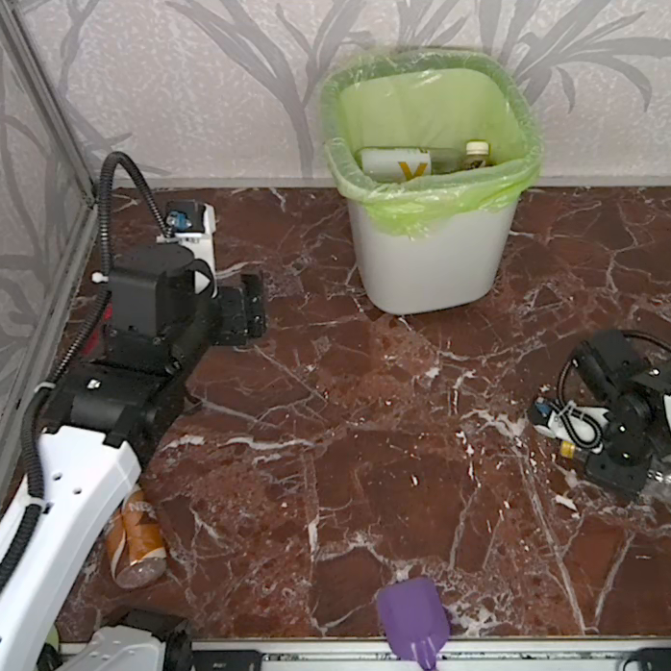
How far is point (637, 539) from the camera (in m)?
0.86
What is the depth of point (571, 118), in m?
1.19
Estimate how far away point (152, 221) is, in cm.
119.5
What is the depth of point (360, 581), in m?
0.83
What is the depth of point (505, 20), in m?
1.05
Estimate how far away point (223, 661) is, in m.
0.76
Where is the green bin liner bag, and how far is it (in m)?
(442, 102), 1.008 m
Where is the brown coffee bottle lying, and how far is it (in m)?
(140, 540), 0.807 m
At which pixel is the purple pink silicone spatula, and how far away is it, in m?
(414, 619), 0.787 m
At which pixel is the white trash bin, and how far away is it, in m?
(396, 273), 0.977 m
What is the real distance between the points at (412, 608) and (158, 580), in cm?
29.5
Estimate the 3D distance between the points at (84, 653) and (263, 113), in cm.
80.8
